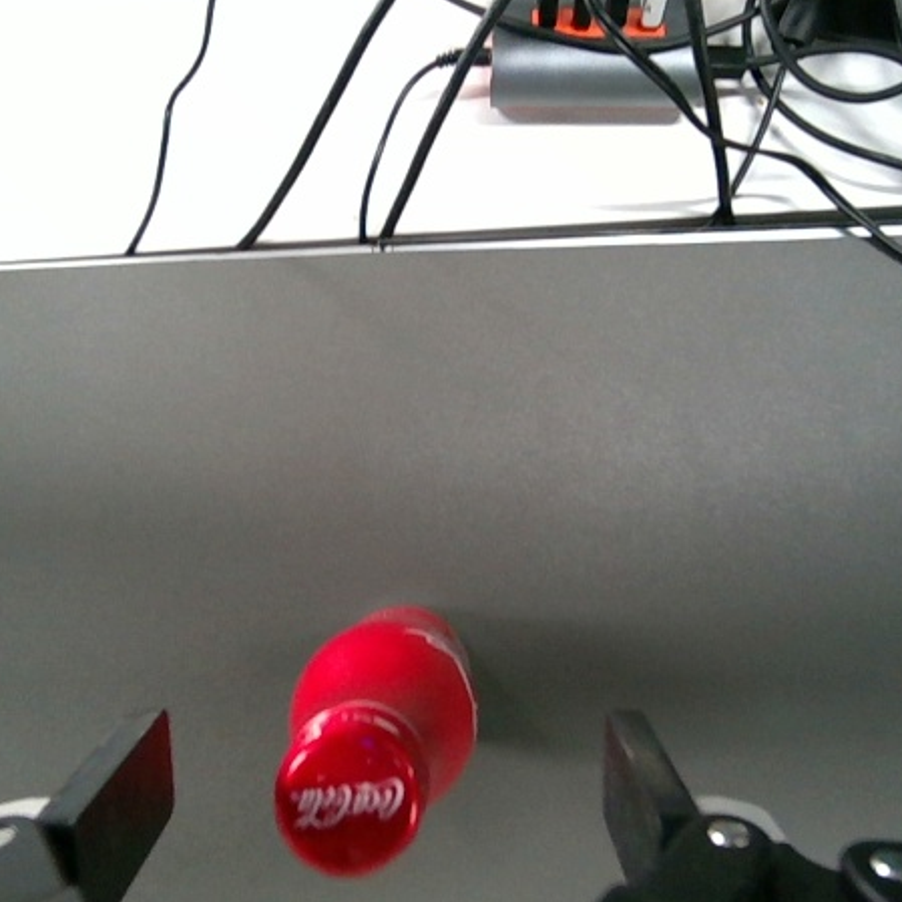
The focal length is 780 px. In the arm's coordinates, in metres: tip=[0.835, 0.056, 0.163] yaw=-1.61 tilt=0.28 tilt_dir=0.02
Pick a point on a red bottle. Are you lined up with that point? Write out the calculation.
Red bottle: pixel (384, 702)
Going straight down, the gripper lands at: (391, 701)
Error right in the image ≈ -0.002 m
Error up in the image ≈ -0.001 m
Image right, in the arm's axes = (cos(yaw), sin(yaw)) = (cos(-1.61), sin(-1.61)) = (-0.039, -0.999)
Image up, in the arm's axes = (-sin(yaw), cos(yaw)) = (0.999, -0.039)
Move = error right × image right + error up × image up = -0.002 × (-0.039, -0.999) + (-0.001) × (0.999, -0.039) = (-0.001, 0.002) m
Goal = tip + move = (0.835, 0.056) + (-0.001, 0.002) = (0.834, 0.058) m
Distance to move = √((-0.001)² + 0.002²) = 0.002 m
Lined up (within 0.02 m)? 0.002 < 0.02, so yes
